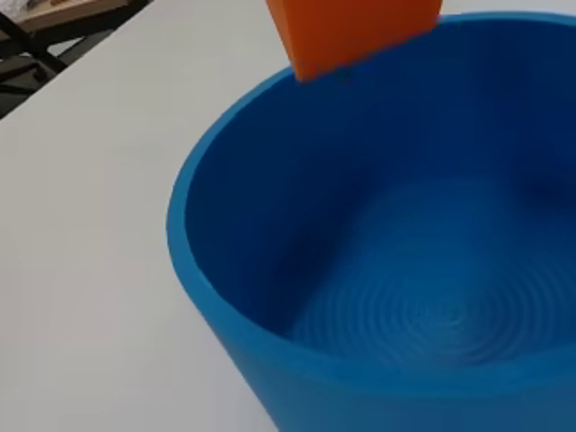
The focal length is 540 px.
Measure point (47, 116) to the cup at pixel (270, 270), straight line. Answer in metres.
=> Roughly 0.365 m.
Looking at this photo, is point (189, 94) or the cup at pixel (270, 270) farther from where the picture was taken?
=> Point (189, 94).
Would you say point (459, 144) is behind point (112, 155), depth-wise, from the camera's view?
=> No.
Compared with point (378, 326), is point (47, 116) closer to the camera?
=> No.
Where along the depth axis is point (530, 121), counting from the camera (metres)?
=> Roughly 0.229 m.
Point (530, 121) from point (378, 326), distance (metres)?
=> Roughly 0.107 m.
